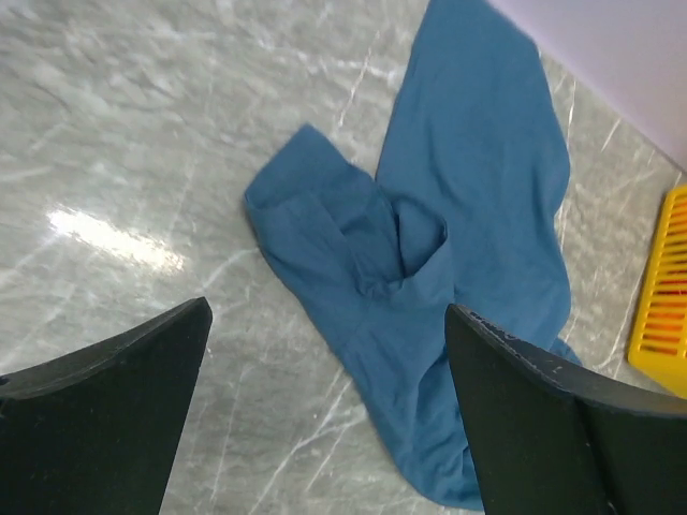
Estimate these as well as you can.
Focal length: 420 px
The lateral move that lines the hand up with the fabric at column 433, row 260 is eight centimetres right.
The estimated depth of the fabric from the camera is thirty-three centimetres.
